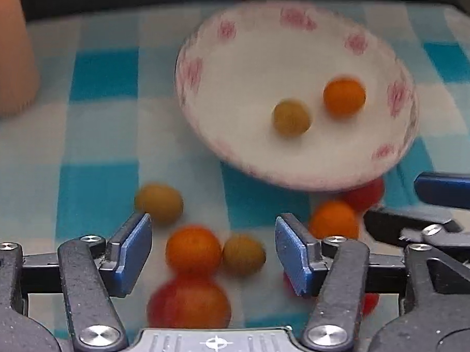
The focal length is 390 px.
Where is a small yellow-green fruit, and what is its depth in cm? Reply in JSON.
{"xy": [243, 254], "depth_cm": 21.1}
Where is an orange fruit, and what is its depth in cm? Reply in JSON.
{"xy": [194, 248], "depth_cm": 20.7}
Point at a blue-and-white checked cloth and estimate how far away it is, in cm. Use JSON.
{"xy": [93, 156], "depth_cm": 26.4}
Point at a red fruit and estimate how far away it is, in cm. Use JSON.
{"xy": [190, 303], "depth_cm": 17.7}
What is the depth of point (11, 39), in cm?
23.3
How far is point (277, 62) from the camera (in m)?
0.316
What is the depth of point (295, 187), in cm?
22.2
